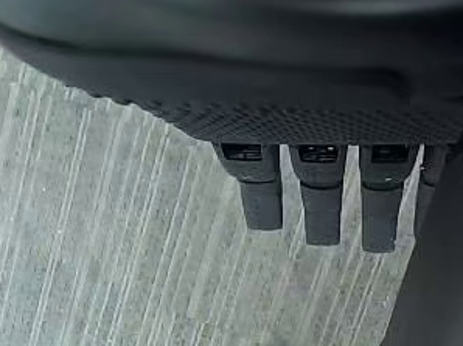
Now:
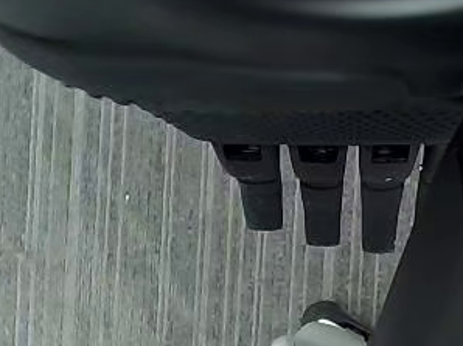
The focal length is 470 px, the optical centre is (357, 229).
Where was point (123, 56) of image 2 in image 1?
on the gripper
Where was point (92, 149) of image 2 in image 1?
hidden
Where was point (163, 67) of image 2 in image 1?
on the gripper
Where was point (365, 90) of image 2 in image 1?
on the gripper
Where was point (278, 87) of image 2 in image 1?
on the gripper
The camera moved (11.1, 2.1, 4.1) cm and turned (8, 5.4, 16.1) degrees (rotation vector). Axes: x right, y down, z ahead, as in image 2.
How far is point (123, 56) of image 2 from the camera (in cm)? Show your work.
Same point in image 1: it moves with the camera, so can't triangulate
Depth ≈ 5.5 cm
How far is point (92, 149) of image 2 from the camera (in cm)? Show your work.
Same point in image 1: hidden, so can't triangulate
Depth ≈ 53.3 cm
